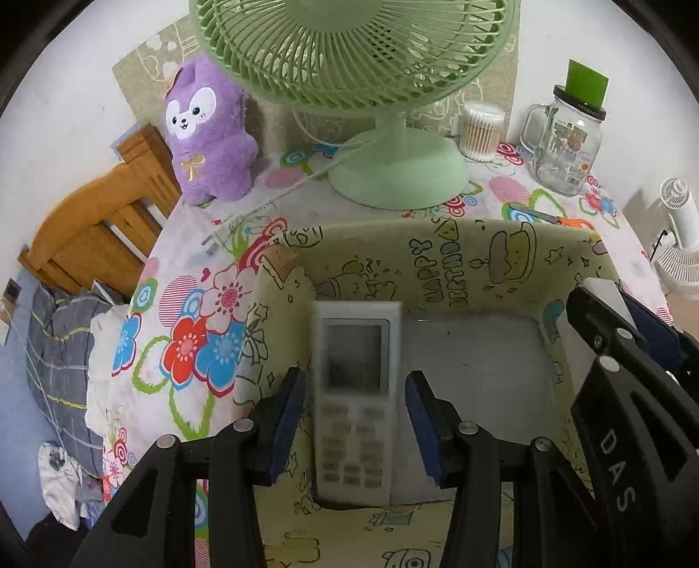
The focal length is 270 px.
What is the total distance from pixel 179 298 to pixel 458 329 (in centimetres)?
27.8

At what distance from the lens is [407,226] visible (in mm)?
123

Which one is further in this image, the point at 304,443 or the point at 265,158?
the point at 265,158

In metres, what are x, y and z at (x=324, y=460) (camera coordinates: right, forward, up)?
(-0.016, 0.129, -0.084)

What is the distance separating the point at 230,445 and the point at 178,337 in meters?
0.213

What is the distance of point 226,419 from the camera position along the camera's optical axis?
18.5cm

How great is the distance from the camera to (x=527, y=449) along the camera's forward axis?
0.065 m

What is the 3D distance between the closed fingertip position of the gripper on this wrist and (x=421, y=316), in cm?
7.9

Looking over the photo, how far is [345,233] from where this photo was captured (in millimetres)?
128

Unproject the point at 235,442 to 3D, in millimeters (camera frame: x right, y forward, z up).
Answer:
(-36, 68, -41)

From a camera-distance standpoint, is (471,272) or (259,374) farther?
(471,272)

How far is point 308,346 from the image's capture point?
15.4cm

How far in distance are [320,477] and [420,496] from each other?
0.068 m

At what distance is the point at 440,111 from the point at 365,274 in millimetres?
336

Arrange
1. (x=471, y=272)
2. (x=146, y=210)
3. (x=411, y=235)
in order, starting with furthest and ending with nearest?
(x=146, y=210) > (x=471, y=272) > (x=411, y=235)

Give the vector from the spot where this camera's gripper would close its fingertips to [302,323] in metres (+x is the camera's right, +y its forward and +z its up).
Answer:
(-0.028, 0.019, 0.025)

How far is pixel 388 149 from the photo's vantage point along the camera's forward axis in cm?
26.5

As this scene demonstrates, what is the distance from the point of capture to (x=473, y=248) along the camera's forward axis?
0.131 meters

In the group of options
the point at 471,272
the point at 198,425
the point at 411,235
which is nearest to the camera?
the point at 411,235

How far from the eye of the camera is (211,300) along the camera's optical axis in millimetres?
243

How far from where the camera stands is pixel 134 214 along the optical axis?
1.297 ft

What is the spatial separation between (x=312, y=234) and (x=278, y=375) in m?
0.069

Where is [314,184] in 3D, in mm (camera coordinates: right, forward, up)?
(-48, 307, 151)

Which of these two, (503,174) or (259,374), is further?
(503,174)

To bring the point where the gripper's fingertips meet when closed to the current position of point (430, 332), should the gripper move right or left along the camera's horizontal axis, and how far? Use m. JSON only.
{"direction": "right", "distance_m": 0.056}

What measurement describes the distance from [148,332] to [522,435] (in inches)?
14.36

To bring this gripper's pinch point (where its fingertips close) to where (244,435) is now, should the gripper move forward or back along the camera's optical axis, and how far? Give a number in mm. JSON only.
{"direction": "back", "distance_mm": 59}
